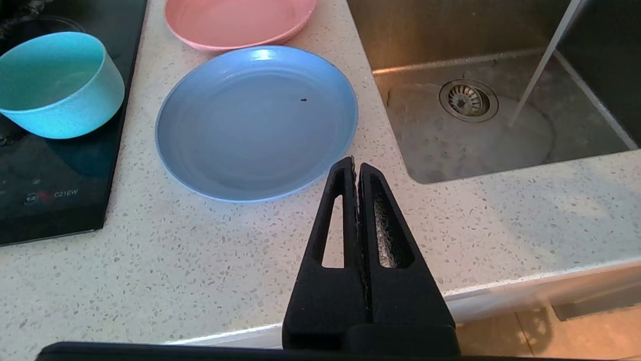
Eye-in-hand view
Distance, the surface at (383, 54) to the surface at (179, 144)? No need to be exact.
49 centimetres
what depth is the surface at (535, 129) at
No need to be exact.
62 centimetres
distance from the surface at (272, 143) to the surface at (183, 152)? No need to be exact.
9 centimetres
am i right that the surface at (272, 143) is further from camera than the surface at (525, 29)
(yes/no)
no
